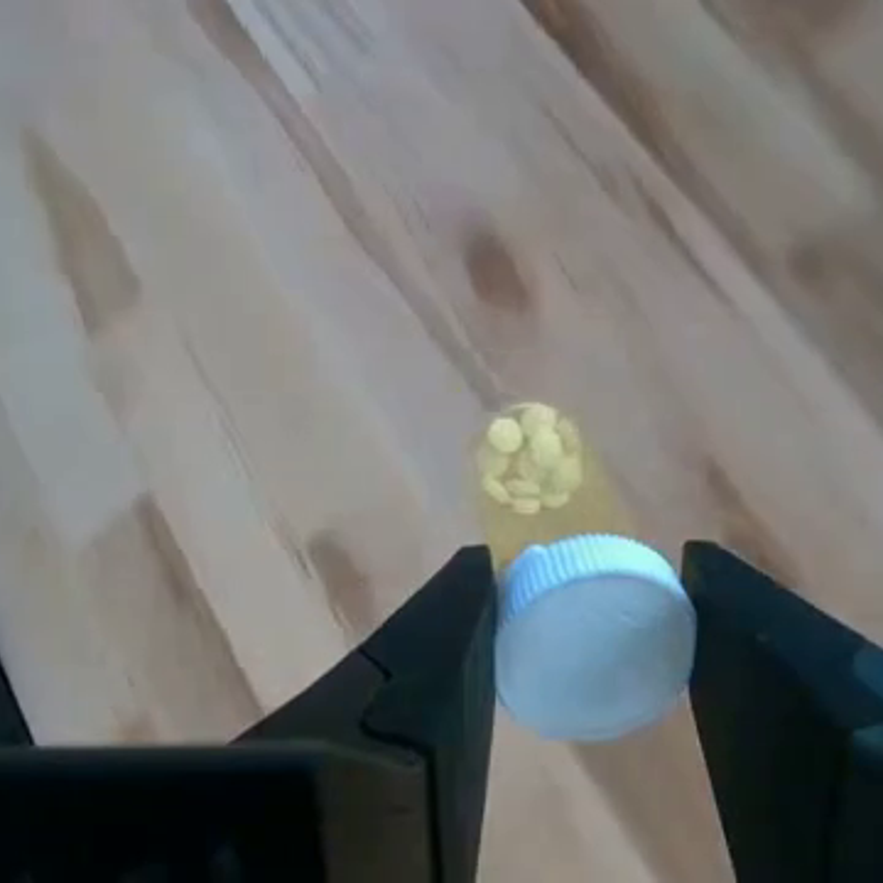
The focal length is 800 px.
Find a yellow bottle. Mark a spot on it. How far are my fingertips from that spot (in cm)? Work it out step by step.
Where the fingertips would meet: pixel (593, 579), depth ≈ 10.9 cm
Yellow bottle: pixel (594, 641), depth ≈ 9.5 cm
Forward = object depth − fingertip depth = 9.5 − 10.9 = -1.4 cm
Right of the fingertips ≈ -0.1 cm
Down from the fingertips ≈ 0.5 cm
Straight-line distance = √(forward² + right² + down²) = √((-1.4)² + (-0.1)² + 0.5²) = 1.5 cm
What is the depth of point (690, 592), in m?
0.10
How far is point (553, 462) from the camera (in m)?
0.17
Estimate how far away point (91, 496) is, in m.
0.32
